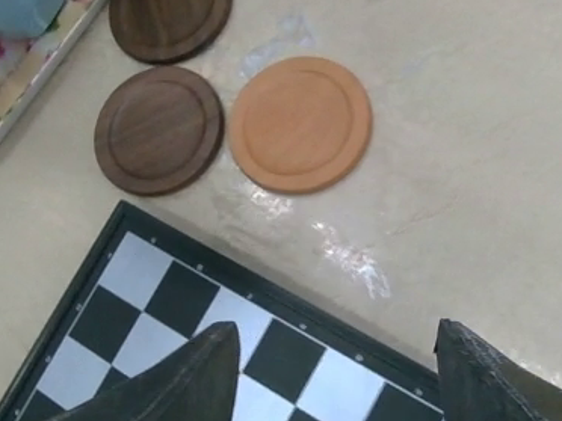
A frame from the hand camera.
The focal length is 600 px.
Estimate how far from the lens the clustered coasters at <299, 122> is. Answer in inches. Approx. 14.7 inches
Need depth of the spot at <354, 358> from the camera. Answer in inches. Approx. 12.1 inches
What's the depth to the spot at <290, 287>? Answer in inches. Approx. 13.8 inches
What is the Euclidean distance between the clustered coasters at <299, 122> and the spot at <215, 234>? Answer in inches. Approx. 3.4 inches
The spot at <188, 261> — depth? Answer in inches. Approx. 13.9 inches
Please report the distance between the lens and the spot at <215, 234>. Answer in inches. Approx. 14.7 inches
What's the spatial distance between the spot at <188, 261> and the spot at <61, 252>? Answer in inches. Approx. 4.0 inches
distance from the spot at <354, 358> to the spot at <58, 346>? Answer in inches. Approx. 7.1 inches
